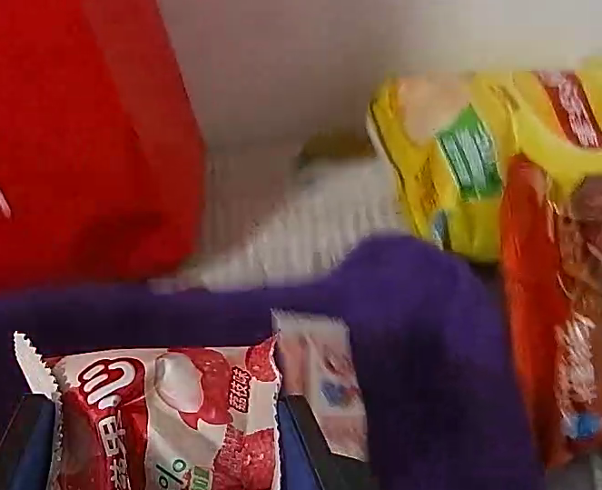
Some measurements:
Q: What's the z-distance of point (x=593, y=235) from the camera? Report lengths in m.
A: It's 0.194 meters away.
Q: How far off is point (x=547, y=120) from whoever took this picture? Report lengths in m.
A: I'd say 0.254 meters.
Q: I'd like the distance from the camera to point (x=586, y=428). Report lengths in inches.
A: I'd say 7.3 inches.
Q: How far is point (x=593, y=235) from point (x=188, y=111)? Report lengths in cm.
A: My estimate is 22.9 centimeters.
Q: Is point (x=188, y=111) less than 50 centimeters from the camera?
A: yes
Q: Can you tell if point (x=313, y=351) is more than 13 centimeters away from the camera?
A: yes
